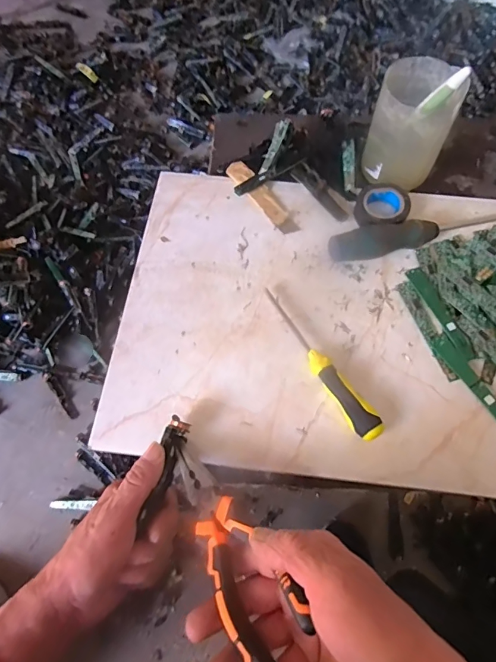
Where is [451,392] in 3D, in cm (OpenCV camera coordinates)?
(17.1, 5.1, 36.8)

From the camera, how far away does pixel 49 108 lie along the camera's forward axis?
1.06 meters

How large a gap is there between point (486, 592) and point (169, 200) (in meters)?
0.71

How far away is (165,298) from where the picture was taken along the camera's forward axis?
1.317ft

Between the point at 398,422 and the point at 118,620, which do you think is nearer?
the point at 398,422

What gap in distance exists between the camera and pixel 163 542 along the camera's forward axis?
32.4 cm

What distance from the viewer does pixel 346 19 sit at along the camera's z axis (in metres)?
1.13

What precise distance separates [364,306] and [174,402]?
18.9 cm

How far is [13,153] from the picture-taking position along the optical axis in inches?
39.35

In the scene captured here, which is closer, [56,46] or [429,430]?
[429,430]

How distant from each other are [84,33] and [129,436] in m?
1.26

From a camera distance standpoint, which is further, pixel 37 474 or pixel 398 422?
pixel 37 474

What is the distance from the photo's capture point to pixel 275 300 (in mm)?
401

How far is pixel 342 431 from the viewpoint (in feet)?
1.17

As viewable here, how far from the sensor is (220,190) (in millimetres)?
450

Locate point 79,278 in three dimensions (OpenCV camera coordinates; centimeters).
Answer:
(-31.9, -9.9, 83.4)

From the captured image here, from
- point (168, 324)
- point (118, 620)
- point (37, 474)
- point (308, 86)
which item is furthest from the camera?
point (308, 86)

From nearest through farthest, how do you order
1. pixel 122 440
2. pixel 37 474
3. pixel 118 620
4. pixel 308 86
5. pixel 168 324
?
1. pixel 122 440
2. pixel 168 324
3. pixel 118 620
4. pixel 37 474
5. pixel 308 86

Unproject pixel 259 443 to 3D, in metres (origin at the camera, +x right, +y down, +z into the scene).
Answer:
(0.009, 0.089, 0.350)

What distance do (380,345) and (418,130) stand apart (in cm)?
19.3

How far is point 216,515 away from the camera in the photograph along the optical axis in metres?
0.29

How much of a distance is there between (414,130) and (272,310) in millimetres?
203

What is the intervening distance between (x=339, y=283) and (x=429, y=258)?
0.09 meters
